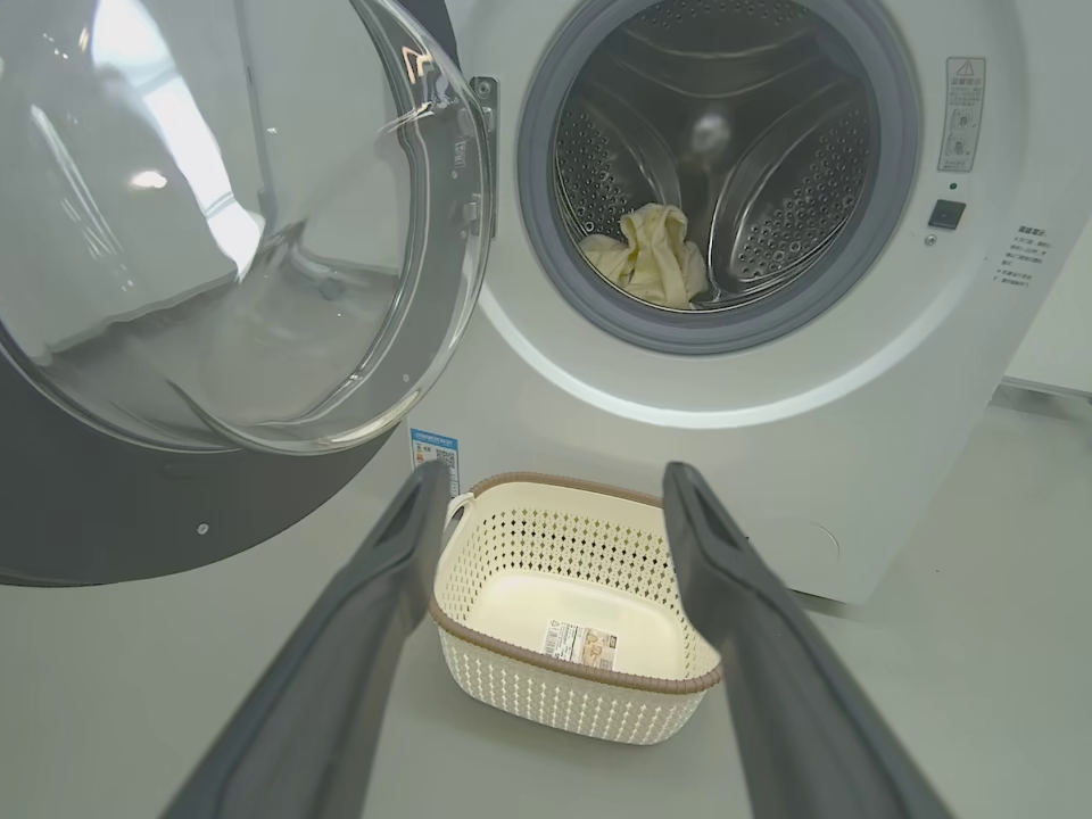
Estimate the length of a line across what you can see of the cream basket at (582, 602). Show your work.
True span ≈ 23.9 cm
Edges: (557, 727), (606, 487)
Span in the image = sqrt((606 - 557)^2 + (727 - 487)^2) = 245 px
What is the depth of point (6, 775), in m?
0.455
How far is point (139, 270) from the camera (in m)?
0.256
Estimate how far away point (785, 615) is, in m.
0.068
